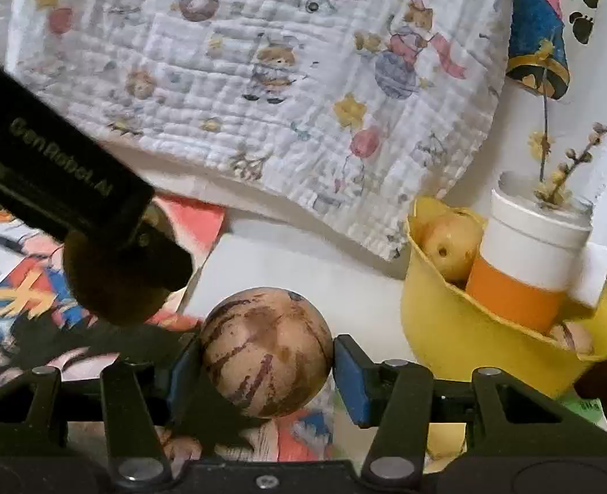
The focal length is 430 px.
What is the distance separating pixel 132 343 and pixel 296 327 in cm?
18.2

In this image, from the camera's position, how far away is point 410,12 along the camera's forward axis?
309 millimetres

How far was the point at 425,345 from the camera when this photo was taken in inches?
12.36

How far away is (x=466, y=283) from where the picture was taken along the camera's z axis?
33.7 centimetres

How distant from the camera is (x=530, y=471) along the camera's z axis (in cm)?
5.2

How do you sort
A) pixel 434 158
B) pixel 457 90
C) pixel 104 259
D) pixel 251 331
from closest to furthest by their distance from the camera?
pixel 251 331, pixel 104 259, pixel 457 90, pixel 434 158

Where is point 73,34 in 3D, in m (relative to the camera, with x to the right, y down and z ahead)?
(-0.209, -0.197, 0.319)

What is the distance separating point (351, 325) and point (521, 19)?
1.058ft

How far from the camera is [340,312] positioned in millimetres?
378

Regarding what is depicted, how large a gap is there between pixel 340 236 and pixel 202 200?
0.148m

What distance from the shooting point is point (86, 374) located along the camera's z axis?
23.7 centimetres

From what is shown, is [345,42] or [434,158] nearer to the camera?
[345,42]

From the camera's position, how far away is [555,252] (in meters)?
0.258

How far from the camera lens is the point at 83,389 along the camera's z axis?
0.086 m

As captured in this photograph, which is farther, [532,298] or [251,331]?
[532,298]

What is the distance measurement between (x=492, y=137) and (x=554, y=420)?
35.9cm

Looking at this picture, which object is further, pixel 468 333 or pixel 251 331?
pixel 468 333

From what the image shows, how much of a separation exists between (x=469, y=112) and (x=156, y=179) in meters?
0.308

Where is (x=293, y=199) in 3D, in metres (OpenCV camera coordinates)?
(-0.009, -0.044, 0.396)

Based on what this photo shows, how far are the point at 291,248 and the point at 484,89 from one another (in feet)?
0.806

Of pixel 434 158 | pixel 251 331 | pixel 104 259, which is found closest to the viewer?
pixel 251 331

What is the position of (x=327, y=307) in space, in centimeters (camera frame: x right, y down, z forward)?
(2.1, 5.4, 37.9)

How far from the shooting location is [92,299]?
0.162 meters
